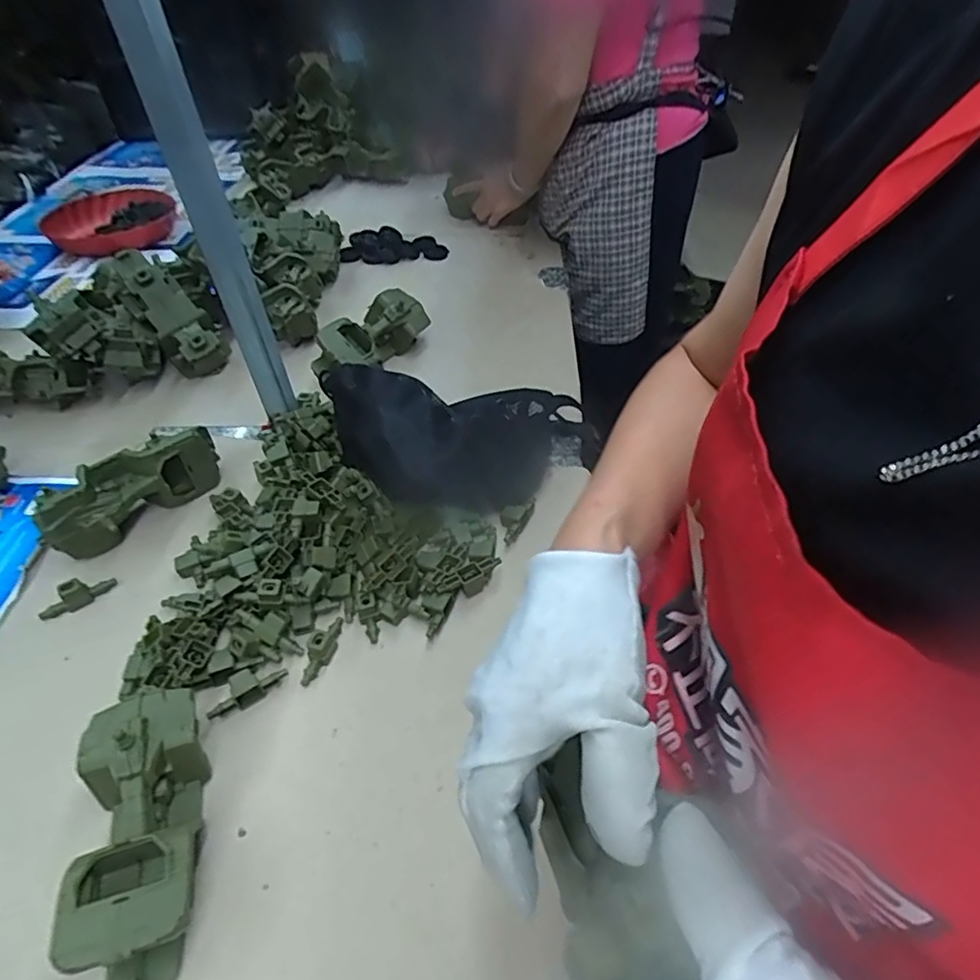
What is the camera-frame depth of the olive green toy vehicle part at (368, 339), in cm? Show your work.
Edges: (312, 371), (422, 305)
Actual size parallel to the image plane ≈ 18.0 cm
Apparent size = √((422 - 312)² + (371 - 305)²) = 128 px
Focal length ≈ 600 px
Distance = focal length · actual size / apparent size = 600 · 18.0 / 128 = 84.4 cm
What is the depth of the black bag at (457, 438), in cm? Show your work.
Edges: (326, 395), (591, 433)
Actual size parallel to the image plane ≈ 30.7 cm
Apparent size = √((591 - 326)² + (433 - 395)²) = 268 px
Distance = focal length · actual size / apparent size = 600 · 30.7 / 268 = 68.7 cm
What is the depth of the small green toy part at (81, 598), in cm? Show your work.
Edges: (38, 616), (117, 579)
Actual size parallel to the image plane ≈ 8.4 cm
Apparent size = √((117 - 38)² + (616 - 579)²) = 87 px
Distance = focal length · actual size / apparent size = 600 · 8.4 / 87 = 57.9 cm
